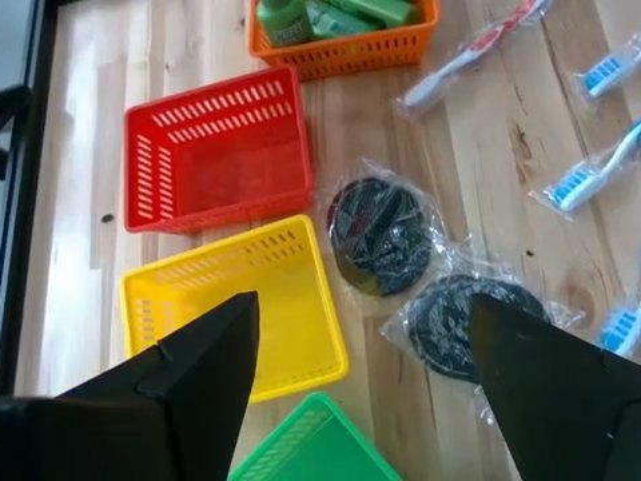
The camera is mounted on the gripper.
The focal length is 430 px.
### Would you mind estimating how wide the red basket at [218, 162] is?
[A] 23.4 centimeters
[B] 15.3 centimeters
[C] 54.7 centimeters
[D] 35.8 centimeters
B

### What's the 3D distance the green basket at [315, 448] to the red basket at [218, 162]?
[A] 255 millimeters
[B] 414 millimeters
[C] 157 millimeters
A

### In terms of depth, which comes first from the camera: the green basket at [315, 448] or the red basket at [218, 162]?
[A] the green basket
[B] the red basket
A

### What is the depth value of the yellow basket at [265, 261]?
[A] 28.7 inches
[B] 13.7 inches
B

